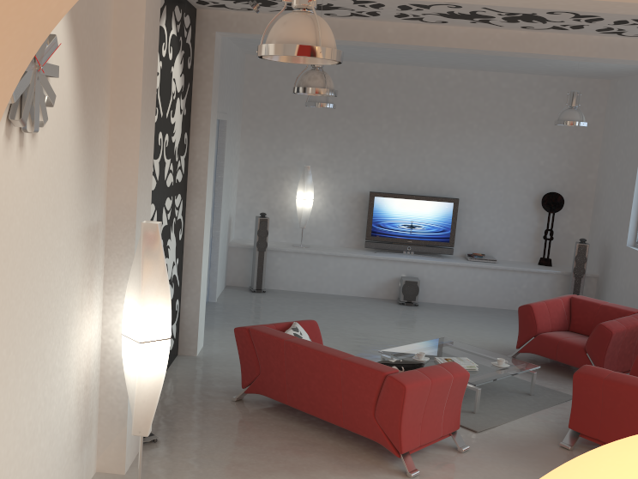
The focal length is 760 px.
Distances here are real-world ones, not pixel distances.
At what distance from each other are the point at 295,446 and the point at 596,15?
420 centimetres

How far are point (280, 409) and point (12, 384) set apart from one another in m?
3.36

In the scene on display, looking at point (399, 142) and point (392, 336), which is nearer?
point (392, 336)

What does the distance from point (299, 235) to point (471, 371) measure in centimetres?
529

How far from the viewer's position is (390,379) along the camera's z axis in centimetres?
543

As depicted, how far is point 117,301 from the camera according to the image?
495 cm

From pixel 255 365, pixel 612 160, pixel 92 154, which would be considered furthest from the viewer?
pixel 612 160

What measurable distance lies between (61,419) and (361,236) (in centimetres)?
809

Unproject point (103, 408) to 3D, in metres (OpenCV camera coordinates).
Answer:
(-1.45, 1.14, 5.06)

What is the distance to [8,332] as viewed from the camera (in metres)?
3.45

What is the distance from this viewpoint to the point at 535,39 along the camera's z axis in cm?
741

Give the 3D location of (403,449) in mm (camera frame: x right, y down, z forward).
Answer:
(612, 1524, 5539)

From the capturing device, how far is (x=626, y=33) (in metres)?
7.14

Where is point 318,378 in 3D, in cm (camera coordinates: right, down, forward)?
(0, 108, 593)

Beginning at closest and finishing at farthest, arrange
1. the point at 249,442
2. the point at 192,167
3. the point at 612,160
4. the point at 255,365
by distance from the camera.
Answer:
1. the point at 249,442
2. the point at 255,365
3. the point at 192,167
4. the point at 612,160

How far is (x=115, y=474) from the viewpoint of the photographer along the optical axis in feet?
16.8

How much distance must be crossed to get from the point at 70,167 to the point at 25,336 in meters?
0.99

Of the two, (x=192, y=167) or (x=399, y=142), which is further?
(x=399, y=142)

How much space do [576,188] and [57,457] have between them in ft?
31.3

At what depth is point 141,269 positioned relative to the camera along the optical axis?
15.0 feet

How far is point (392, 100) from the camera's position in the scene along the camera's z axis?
1173cm

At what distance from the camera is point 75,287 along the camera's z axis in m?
4.38

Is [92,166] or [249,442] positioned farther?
[249,442]
